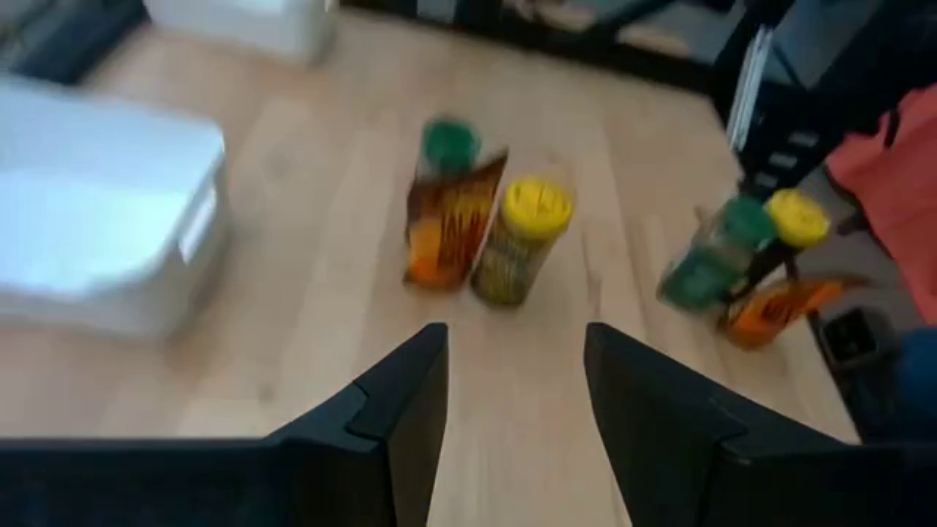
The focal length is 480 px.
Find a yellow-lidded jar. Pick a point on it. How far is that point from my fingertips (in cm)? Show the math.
Where the fingertips would meet: pixel (516, 351), depth: about 11.0 cm
Yellow-lidded jar: pixel (535, 212), depth: about 31.2 cm
Forward = object depth - fingertip depth = 31.2 - 11.0 = 20.2 cm
Right of the fingertips: about 3.1 cm
Down from the fingertips: about -5.6 cm
Distance = sqrt(forward^2 + right^2 + down^2) = sqrt(20.2^2 + 3.1^2 + (-5.6)^2) = 21.2 cm
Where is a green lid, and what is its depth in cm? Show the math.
Position in the image: (450, 139)
Edges: (423, 145), (479, 145)
Apparent size = 479 - 423 = 56 px
Real size: about 4.0 cm
Depth = focal length * real size / apparent size = 480 * 4.0 / 56 = 34.3 cm
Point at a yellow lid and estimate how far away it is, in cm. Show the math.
Position in the image: (798, 214)
Edges: (773, 194), (819, 241)
Apparent size = sqrt((819 - 773)^2 + (241 - 194)^2) = 66 px
Real size: about 5.1 cm
Depth = focal length * real size / apparent size = 480 * 5.1 / 66 = 37.1 cm
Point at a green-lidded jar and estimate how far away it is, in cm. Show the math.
Position in the image: (697, 278)
Edges: (677, 307), (760, 204)
Apparent size = sqrt((760 - 677)^2 + (307 - 204)^2) = 132 px
Real size: about 11.1 cm
Depth = focal length * real size / apparent size = 480 * 11.1 / 132 = 40.4 cm
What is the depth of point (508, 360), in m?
0.36
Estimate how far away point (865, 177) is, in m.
2.11
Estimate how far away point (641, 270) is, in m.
0.46
